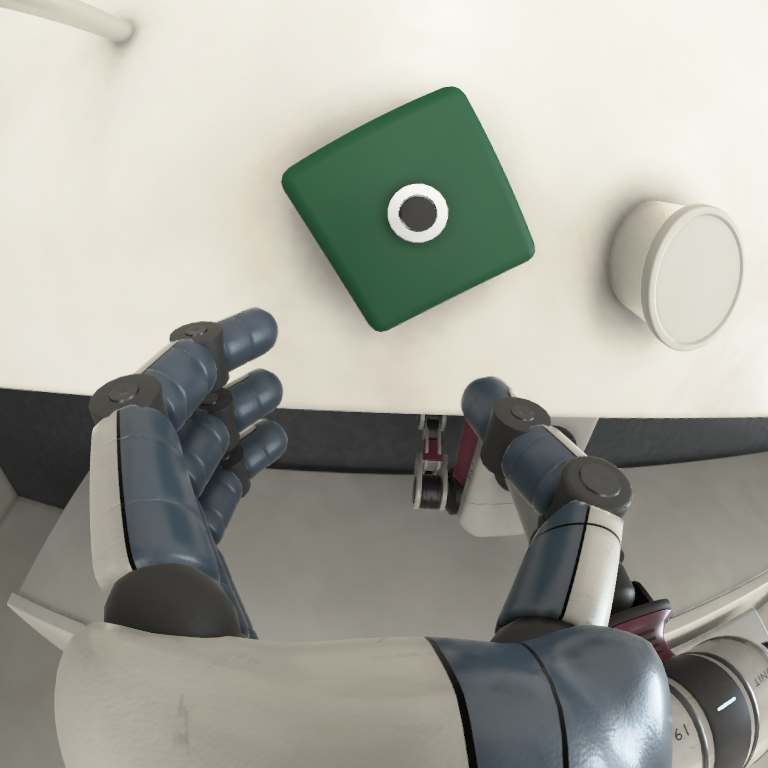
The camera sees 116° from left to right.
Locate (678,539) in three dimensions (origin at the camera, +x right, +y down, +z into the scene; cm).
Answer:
(121.7, 64.2, 115.0)

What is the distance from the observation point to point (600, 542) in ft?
0.23

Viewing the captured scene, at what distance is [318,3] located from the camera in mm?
144

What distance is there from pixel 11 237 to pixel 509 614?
1.322 feet

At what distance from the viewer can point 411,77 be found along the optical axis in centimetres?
17.5

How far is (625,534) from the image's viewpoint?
120.0 centimetres

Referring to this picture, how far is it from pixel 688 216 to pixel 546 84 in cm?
12.1

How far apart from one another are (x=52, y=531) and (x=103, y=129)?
58.52 inches

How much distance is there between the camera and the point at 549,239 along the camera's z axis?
0.23 meters

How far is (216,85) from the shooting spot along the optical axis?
0.17 m

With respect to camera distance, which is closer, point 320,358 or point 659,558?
point 320,358

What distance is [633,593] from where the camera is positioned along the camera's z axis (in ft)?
1.44

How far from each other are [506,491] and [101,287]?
2.764 ft

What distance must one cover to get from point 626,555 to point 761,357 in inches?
45.63

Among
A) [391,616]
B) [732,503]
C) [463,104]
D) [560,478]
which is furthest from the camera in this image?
[732,503]

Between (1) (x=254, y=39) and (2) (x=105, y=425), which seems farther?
(1) (x=254, y=39)

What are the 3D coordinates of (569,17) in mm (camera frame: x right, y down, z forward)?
(122, -240, 144)

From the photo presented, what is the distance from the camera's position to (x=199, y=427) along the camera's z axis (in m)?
0.10

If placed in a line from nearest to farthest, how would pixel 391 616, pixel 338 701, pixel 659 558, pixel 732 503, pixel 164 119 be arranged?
pixel 338 701, pixel 164 119, pixel 391 616, pixel 659 558, pixel 732 503

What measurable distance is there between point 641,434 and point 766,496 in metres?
1.03

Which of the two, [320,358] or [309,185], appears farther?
[320,358]

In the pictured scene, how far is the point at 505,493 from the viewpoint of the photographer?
83.0cm

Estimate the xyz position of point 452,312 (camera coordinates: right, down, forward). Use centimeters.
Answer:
(4.7, -4.9, 25.7)
